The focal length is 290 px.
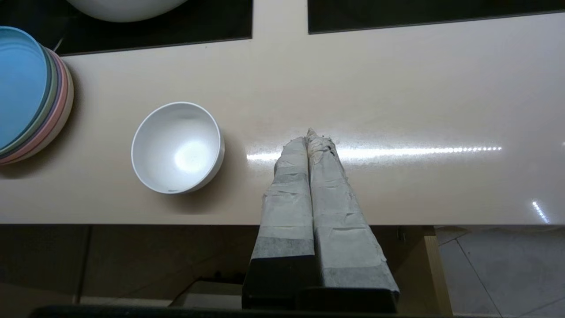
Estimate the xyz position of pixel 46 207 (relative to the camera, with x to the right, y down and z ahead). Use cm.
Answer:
(-33.6, 6.8, 39.5)

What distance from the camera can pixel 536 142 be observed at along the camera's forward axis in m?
0.342

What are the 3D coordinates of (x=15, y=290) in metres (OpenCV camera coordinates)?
(-0.998, 0.484, 1.040)

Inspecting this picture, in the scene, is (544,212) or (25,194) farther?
(25,194)

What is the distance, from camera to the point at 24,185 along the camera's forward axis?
0.406 m

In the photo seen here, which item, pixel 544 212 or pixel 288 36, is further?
pixel 288 36

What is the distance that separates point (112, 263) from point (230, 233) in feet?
1.885

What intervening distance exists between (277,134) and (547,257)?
4.387ft

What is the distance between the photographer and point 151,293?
48.67 inches

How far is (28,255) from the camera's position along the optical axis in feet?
3.521

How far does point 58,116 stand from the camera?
1.269 feet

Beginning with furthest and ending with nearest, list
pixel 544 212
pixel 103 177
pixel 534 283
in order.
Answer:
pixel 534 283, pixel 103 177, pixel 544 212

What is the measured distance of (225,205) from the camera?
0.367 m

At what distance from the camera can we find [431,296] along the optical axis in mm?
353

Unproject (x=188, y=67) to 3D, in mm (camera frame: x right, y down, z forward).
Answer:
(-143, -138, 421)

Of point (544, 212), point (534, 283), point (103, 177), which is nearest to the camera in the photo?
point (544, 212)

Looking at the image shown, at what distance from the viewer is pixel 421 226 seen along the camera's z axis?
36.4 centimetres

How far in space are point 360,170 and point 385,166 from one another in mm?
31

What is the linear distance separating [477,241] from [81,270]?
1739 millimetres

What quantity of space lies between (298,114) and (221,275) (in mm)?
1047

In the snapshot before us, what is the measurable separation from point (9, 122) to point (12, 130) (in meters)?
0.014

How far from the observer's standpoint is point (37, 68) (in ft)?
1.316

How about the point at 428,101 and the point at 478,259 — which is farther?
the point at 478,259
